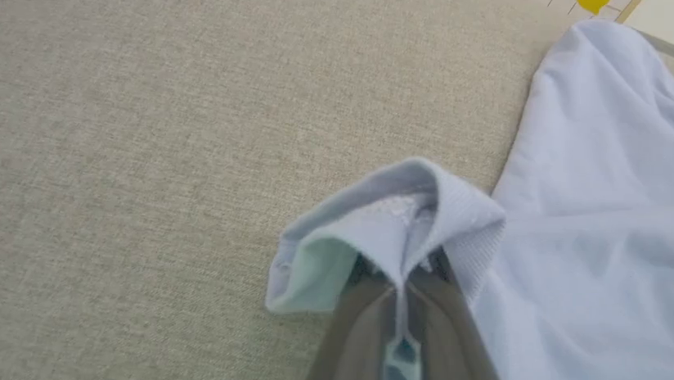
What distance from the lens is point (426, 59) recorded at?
26.0cm

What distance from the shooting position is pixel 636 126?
0.242 m

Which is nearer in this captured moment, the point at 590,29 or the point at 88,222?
the point at 88,222

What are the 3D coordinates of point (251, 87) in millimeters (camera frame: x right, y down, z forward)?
(-46, -56, 224)

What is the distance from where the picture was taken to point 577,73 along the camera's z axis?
0.256 m

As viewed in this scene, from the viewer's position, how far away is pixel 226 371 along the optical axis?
0.508ft

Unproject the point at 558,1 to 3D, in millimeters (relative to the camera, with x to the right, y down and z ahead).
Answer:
(461, -397, 782)

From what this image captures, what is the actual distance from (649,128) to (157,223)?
29.6cm

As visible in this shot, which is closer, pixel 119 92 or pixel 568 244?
pixel 568 244

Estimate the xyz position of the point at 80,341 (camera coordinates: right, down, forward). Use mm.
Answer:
(-93, 55, 155)

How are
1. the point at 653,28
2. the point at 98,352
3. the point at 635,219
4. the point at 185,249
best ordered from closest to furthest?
the point at 98,352 → the point at 185,249 → the point at 635,219 → the point at 653,28

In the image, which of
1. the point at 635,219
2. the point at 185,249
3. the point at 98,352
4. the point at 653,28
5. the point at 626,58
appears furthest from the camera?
the point at 653,28

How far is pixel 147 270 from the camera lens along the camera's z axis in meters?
0.169

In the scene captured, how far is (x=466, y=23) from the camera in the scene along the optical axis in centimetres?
29.7

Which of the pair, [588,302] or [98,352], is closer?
[98,352]

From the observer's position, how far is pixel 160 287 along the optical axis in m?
0.166

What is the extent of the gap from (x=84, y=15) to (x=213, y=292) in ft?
0.592

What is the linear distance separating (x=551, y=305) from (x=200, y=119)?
19.2cm

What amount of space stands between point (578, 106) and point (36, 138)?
0.300 m

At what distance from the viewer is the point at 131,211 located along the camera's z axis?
0.180m

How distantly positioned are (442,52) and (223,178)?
6.67 inches

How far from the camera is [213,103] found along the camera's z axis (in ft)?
0.702

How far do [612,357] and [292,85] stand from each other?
8.21 inches
